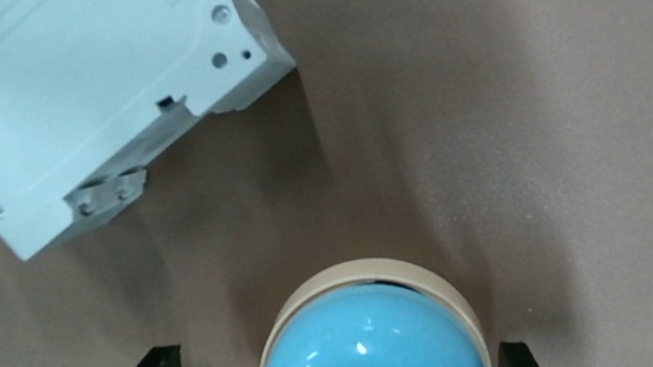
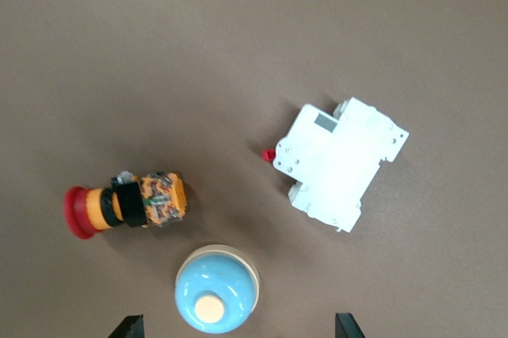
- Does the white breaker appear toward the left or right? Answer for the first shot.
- left
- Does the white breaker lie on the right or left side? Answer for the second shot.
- right
